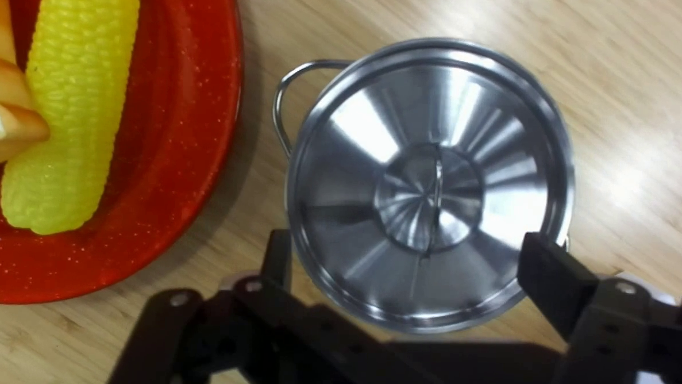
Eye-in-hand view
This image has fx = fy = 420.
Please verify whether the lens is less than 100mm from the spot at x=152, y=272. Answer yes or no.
No.

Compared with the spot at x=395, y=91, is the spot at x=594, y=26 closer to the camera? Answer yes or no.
No.

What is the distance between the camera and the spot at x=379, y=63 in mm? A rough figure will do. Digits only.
177

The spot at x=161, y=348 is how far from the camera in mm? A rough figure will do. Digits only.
89

